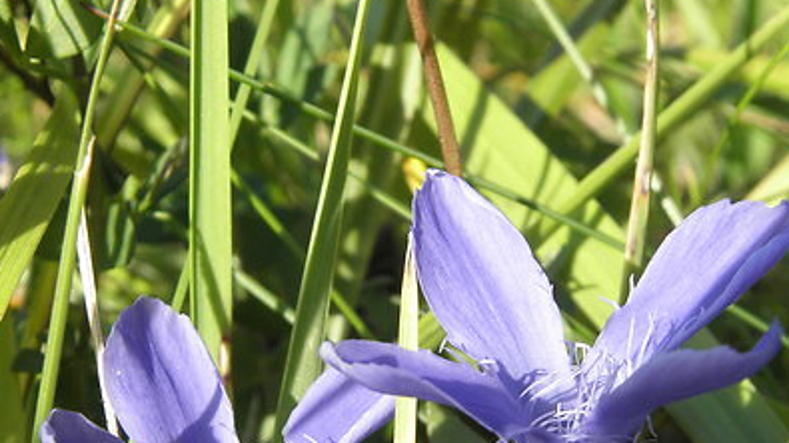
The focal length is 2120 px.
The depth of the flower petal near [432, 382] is 15.8 cm.
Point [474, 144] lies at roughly 25.4 cm from the camera.
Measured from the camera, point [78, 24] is 21.9 cm away.
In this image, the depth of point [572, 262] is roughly 23.9 cm.
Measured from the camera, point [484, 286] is 18.0 cm away.
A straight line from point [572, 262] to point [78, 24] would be 6.1 cm long.
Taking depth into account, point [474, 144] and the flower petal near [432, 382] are 10.1 cm apart.
